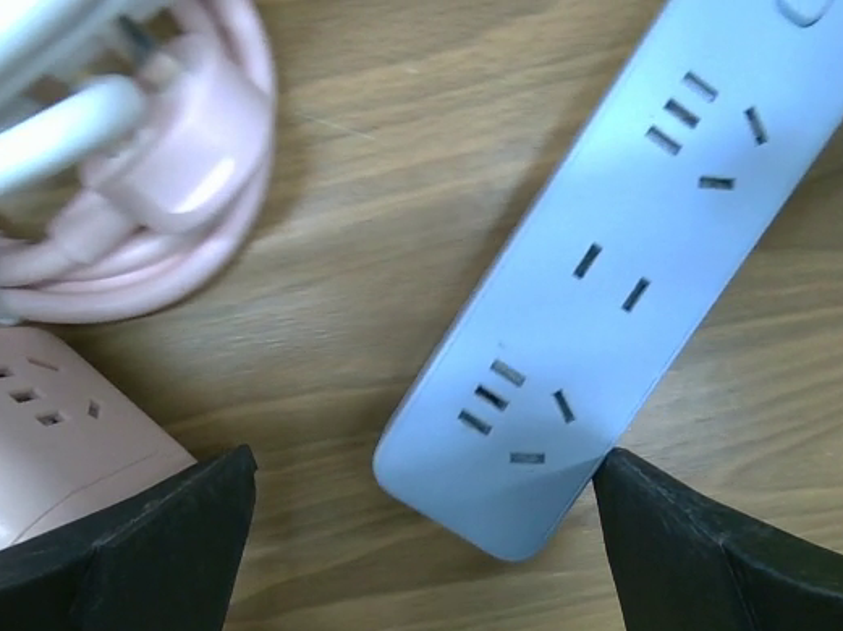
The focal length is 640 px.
L/R of the pale power strip @ column 740, row 83 w.r.t. gripper:
right
fingertip plane to the pale power strip @ column 740, row 83 (millimetres):
45
